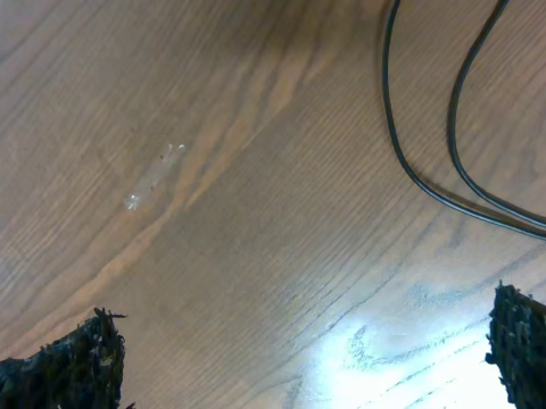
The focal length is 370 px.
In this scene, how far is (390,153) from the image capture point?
0.966ft

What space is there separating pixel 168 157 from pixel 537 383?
0.324m

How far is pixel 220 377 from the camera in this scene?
346 mm

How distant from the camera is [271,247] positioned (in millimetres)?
325

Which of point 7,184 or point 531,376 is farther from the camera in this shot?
point 7,184

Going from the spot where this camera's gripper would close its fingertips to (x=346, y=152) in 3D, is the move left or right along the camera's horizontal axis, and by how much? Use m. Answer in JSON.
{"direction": "right", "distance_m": 0.056}

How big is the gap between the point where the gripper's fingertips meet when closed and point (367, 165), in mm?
227

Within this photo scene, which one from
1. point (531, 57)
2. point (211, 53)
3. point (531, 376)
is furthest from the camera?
point (211, 53)

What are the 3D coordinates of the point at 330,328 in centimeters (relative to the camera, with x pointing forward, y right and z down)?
(31.6, 5.0, 10.7)

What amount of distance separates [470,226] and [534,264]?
55 millimetres

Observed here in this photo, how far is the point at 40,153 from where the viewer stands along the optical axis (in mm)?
381

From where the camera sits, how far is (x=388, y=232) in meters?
0.299

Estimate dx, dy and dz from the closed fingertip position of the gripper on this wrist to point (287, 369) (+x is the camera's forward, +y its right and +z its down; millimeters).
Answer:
(234, 8, 113)

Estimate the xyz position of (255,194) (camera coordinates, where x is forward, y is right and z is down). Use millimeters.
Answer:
(326, -15, -8)

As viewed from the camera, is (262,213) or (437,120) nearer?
(437,120)

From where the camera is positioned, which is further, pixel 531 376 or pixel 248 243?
pixel 248 243

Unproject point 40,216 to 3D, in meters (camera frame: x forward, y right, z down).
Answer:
(0.386, -0.236, 0.012)

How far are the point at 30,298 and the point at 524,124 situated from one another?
1.601ft

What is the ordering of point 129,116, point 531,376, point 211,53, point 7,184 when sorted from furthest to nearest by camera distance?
point 7,184
point 129,116
point 211,53
point 531,376

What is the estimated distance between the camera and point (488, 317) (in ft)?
0.928

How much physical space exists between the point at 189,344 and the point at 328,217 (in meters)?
0.179

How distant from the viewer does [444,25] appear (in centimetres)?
27.8

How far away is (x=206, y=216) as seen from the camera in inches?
13.35

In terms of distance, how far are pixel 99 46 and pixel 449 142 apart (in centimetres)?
32.8

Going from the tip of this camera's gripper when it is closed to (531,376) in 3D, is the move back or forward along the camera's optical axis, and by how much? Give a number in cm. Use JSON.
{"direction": "back", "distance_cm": 2.7}

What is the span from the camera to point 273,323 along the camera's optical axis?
32.9 centimetres

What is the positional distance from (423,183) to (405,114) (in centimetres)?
5.7
